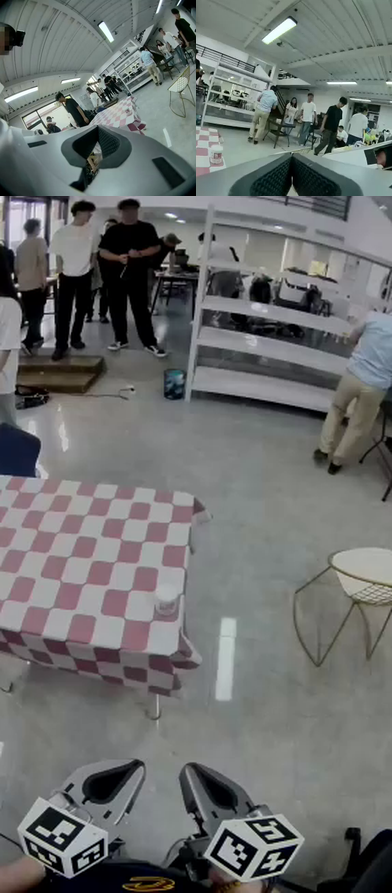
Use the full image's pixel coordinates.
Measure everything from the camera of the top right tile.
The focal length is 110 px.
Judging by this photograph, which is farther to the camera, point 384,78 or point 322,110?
point 322,110

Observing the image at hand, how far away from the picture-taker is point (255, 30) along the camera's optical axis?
259.5cm

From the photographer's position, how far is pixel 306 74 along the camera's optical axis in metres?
5.248

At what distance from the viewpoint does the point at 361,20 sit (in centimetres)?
161.5

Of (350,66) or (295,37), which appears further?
(350,66)

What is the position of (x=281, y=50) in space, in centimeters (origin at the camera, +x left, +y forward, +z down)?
(41.0, 363.0, -162.6)

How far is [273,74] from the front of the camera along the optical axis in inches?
168.05

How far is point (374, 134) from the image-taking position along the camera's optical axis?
1.370 meters

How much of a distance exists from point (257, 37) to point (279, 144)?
10.722 feet

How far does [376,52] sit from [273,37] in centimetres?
240.0

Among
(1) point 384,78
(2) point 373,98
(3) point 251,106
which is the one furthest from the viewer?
(3) point 251,106

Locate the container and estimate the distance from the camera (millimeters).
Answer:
(216, 155), 398 millimeters

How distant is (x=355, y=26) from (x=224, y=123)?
4.071 metres

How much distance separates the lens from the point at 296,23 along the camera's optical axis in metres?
1.728

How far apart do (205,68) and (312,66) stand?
728.2 cm

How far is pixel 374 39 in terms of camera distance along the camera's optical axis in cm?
193.2

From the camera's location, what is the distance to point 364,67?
124.02 inches

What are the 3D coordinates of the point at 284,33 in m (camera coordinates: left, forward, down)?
(0.234, 2.677, -1.684)
